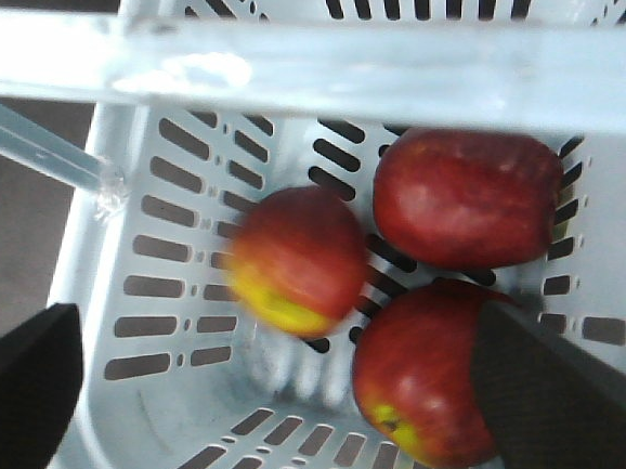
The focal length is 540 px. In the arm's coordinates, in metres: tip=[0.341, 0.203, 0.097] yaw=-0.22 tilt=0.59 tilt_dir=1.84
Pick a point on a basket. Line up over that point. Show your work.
Basket: at (204, 398)
Where the gripper would land: (374, 313)
Error right in the picture: about -0.078 m
Error up in the picture: about -0.041 m
Picture right, in the arm's axes = (cos(yaw), sin(yaw)) = (cos(-0.22), sin(-0.22)) = (0.976, -0.218)
Picture up, in the arm's axes = (-sin(yaw), cos(yaw)) = (0.218, 0.976)
Move = error right * picture right + error up * picture up = -0.078 * (0.976, -0.218) + (-0.041) * (0.218, 0.976) = (-0.085, -0.023) m
Target = tip + move = (0.341, 0.203) + (-0.085, -0.023) = (0.256, 0.180) m
Length of the move = sqrt((-0.085)^2 + (-0.023)^2) = 0.088 m
Already lined up (within 0.02 m)? 0.088 >= 0.02, so no
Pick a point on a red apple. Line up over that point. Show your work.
Red apple: at (413, 357)
Where the gripper would land: (374, 313)
Error right in the picture: about 0.023 m
Error up in the picture: about -0.016 m
Picture right, in the arm's axes = (cos(yaw), sin(yaw)) = (cos(-0.22), sin(-0.22)) = (0.976, -0.218)
Picture up, in the arm's axes = (-sin(yaw), cos(yaw)) = (0.218, 0.976)
Move = error right * picture right + error up * picture up = 0.023 * (0.976, -0.218) + (-0.016) * (0.218, 0.976) = (0.019, -0.021) m
Target = tip + move = (0.341, 0.203) + (0.019, -0.021) = (0.360, 0.182) m
Length of the move = sqrt(0.019^2 + (-0.021)^2) = 0.028 m
Already lined up (within 0.02 m)? 0.028 >= 0.02, so no
